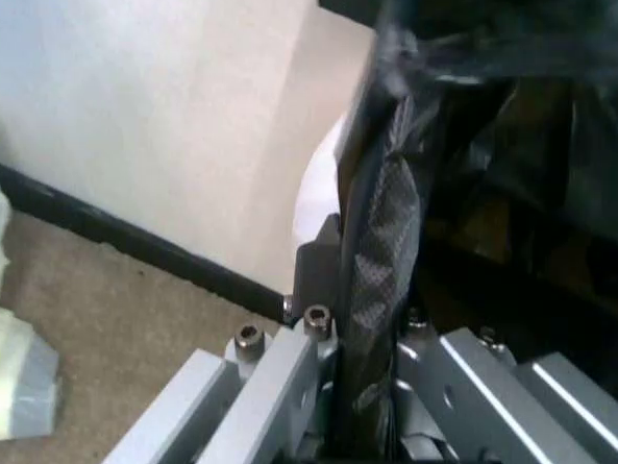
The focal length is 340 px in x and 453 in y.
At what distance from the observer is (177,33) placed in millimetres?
345

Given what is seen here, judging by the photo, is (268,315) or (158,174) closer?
(158,174)

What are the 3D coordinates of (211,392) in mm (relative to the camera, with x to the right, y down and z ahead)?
(-22, 27, 74)

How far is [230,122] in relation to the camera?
396 millimetres

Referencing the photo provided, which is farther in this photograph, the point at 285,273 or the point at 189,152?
the point at 285,273

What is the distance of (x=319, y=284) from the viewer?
0.360 feet

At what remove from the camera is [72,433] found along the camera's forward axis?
39.1 centimetres

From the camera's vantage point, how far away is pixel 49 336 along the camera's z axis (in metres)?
0.42

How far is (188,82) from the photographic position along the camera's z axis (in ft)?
1.22

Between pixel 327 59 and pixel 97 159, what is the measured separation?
12.34 inches

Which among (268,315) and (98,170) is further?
(268,315)

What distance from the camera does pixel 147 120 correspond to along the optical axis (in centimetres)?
40.3

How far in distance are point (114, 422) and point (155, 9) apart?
36.1 cm

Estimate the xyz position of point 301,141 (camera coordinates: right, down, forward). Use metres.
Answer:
(-0.008, -0.081, 0.403)

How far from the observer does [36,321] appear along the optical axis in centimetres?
42.7

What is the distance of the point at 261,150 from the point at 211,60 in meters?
0.10

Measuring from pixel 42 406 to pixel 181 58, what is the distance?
313 millimetres
